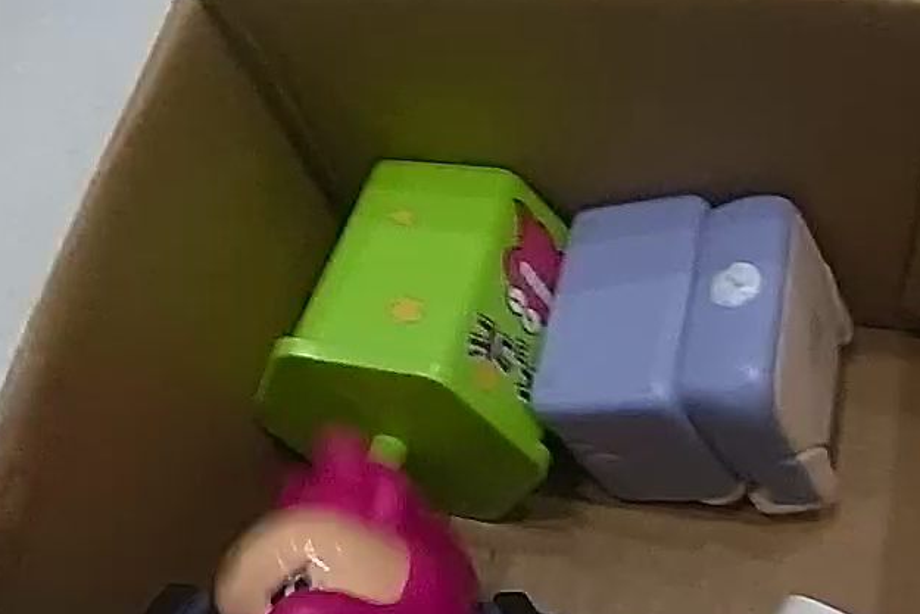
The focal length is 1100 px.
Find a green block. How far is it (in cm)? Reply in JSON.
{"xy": [423, 326], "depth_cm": 18.5}
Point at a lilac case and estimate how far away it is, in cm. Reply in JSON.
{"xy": [610, 385], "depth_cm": 17.9}
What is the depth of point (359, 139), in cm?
20.9
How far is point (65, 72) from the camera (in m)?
0.355
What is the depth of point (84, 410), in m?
0.171
